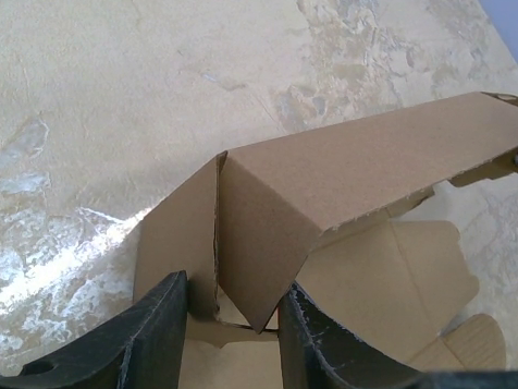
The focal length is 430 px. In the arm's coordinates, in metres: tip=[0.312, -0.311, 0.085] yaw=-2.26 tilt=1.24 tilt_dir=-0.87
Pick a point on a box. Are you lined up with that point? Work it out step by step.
Box: pixel (303, 206)
Spot straight below the gripper: (231, 285)
Offset right in the image ≈ 0.004 m
Offset up in the image ≈ 0.017 m
Image right, in the arm's axes = (cos(yaw), sin(yaw)) = (cos(-2.26), sin(-2.26)) = (-0.636, -0.772)
Image up, in the arm's axes = (-sin(yaw), cos(yaw)) = (0.772, -0.636)
Move = offset right × image right + offset up × image up = 0.004 × (-0.636, -0.772) + 0.017 × (0.772, -0.636) = (0.011, -0.014) m
Target = tip + move = (0.312, -0.311) + (0.011, -0.014) = (0.323, -0.325) m
Distance to move = √(0.011² + (-0.014)²) = 0.018 m
Lined up (within 0.02 m)? 0.018 < 0.02, so yes
